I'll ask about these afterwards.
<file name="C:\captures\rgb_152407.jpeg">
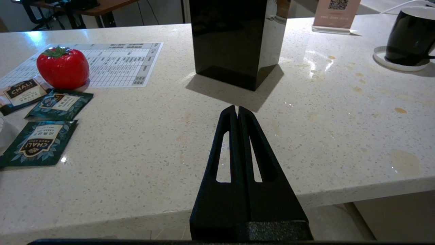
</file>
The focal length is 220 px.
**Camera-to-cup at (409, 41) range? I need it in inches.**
The depth is 17.5 in.

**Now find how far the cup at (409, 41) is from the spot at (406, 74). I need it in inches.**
roughly 2.6 in

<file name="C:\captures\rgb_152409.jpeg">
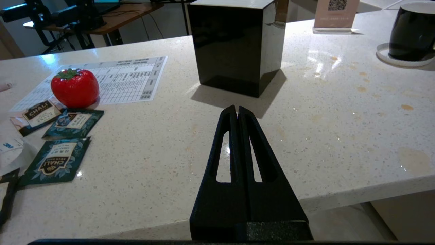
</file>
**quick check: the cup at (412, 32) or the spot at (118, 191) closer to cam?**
The spot at (118, 191) is closer.

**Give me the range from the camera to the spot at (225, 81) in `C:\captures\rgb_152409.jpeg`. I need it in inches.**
Estimated at 16.8 in.

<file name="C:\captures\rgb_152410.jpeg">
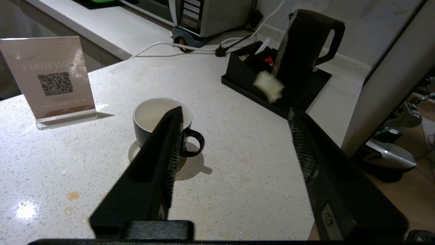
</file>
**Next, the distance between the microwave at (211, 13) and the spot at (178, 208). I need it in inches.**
Approximately 25.0 in.

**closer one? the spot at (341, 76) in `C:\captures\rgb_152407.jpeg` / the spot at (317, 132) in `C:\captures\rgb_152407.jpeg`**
The spot at (317, 132) in `C:\captures\rgb_152407.jpeg` sits closer.

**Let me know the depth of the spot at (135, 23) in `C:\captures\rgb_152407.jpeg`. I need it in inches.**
That's 60.4 in.

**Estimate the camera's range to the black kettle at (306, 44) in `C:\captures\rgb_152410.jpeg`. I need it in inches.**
That's 25.5 in.

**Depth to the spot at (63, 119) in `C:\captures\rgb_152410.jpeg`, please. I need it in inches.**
About 17.1 in from the camera.

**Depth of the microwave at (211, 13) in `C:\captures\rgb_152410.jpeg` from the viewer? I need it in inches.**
The microwave at (211, 13) in `C:\captures\rgb_152410.jpeg` sits about 29.0 in away.

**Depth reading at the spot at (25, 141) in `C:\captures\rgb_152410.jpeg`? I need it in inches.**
I'd estimate 15.2 in.

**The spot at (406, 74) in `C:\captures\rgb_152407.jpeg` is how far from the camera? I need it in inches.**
It's 17.7 in away.

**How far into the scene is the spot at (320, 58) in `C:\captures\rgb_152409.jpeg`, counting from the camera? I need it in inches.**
Somewhere near 20.3 in.

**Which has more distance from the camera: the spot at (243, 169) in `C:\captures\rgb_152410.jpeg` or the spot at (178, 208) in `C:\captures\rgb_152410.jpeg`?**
The spot at (243, 169) in `C:\captures\rgb_152410.jpeg`, I'd say.

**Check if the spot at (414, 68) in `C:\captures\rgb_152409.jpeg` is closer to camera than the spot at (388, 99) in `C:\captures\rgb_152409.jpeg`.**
no

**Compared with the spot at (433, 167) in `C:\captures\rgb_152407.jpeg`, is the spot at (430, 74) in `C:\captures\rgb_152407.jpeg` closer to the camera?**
no

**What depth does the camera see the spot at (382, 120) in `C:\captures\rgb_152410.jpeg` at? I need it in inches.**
Roughly 34.2 in from the viewpoint.

